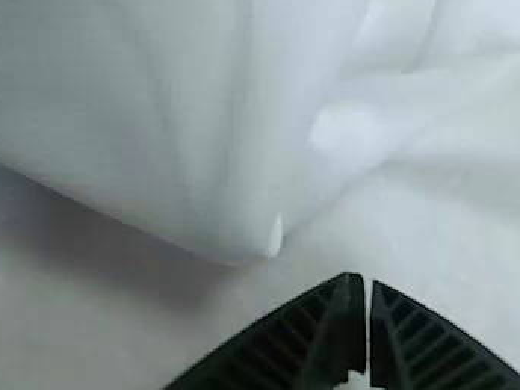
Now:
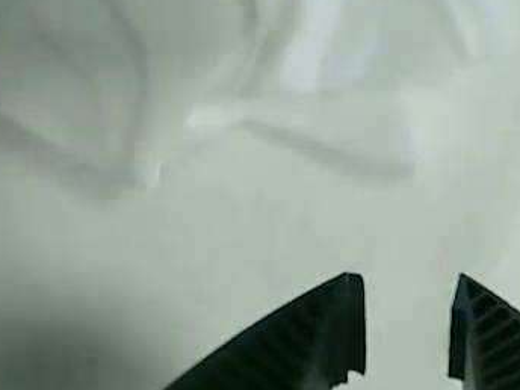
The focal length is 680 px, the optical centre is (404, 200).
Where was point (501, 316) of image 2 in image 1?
on the gripper
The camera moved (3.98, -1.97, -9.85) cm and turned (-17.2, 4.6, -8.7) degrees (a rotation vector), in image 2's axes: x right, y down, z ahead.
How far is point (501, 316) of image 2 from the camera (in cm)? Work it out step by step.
Match in image 1: it moves with the camera, so can't triangulate
Depth by eye: about 12.5 cm
